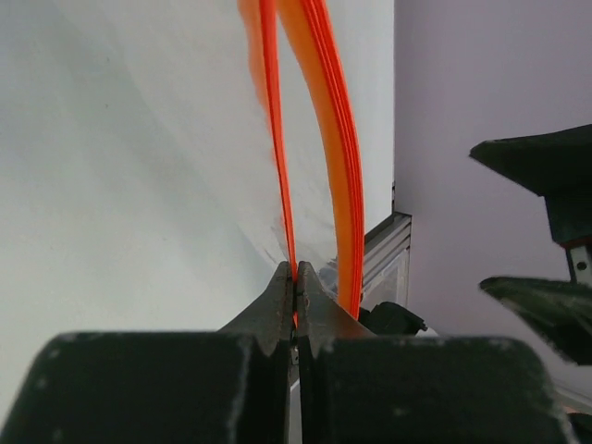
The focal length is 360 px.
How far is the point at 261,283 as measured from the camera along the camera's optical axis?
0.454m

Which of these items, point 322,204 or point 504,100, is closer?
point 322,204

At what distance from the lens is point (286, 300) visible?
0.100 meters

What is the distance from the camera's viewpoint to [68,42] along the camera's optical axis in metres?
0.245

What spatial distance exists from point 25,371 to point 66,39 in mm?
243

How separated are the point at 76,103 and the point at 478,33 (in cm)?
57.4

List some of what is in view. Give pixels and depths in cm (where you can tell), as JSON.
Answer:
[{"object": "zipper", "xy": [338, 138]}, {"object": "wall", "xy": [481, 74], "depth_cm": 58.1}]

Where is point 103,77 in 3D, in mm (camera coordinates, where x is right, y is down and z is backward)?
(-146, -110, -266)

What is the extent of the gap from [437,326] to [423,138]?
1.453 ft

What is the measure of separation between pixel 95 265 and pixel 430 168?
60.5cm

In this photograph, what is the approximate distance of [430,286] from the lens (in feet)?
2.667

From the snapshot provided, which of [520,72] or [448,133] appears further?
[448,133]

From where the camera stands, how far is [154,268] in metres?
0.334

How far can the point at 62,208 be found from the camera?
265 millimetres

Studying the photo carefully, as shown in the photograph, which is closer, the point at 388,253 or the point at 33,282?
the point at 33,282

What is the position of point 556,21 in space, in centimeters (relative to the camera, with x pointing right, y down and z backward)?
(35.7, -28.2, -49.8)

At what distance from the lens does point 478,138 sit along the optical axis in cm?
62.3

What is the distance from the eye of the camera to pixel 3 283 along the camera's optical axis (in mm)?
247
